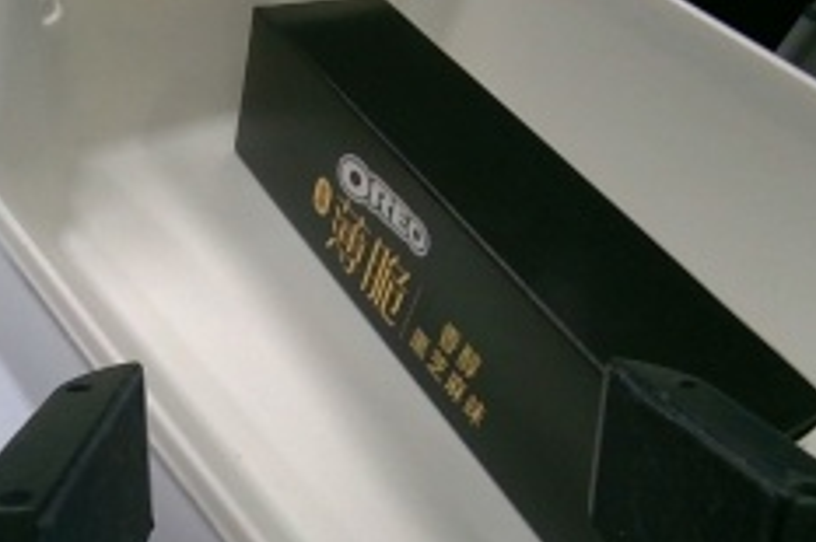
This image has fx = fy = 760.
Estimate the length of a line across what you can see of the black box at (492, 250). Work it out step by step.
Physical span: about 6.9 cm
Opposite edges: (384, 337), (581, 180)
Span in the image = sqrt((581 - 384)^2 + (337 - 180)^2) = 252 px
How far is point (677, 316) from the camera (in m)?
0.177
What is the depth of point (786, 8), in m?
1.582
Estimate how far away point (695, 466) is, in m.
0.079
